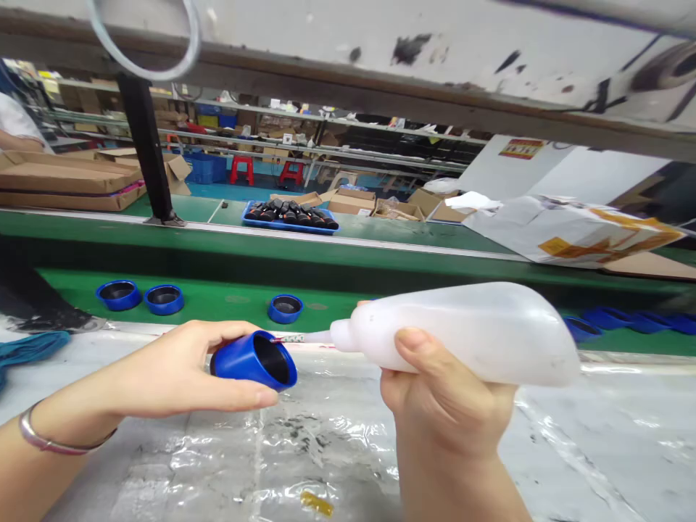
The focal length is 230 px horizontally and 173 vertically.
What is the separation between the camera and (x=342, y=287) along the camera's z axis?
688 millimetres

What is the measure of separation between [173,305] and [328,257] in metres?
0.454

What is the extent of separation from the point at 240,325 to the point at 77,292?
1.318ft

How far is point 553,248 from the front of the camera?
1.021 m

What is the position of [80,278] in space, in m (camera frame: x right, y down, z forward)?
(-0.526, 0.047, 0.319)

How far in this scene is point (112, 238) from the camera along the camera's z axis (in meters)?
0.422

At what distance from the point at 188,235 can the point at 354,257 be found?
1.632ft

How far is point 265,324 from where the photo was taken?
38.7cm

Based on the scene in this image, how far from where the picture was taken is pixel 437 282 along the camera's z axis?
85.6cm

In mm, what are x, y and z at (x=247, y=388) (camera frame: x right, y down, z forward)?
(-60, 106, 129)

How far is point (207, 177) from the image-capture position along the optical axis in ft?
9.533

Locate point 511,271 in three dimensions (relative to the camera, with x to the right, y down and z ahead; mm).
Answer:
(513, 48, 974)

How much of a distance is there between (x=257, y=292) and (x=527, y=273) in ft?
3.036

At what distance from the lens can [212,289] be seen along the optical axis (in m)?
0.405

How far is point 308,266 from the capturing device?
644 mm

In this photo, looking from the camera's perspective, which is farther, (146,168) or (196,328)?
(146,168)

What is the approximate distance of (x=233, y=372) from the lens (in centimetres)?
14.4

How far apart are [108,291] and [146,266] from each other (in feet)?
0.538

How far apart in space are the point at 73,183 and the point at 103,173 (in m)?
0.195
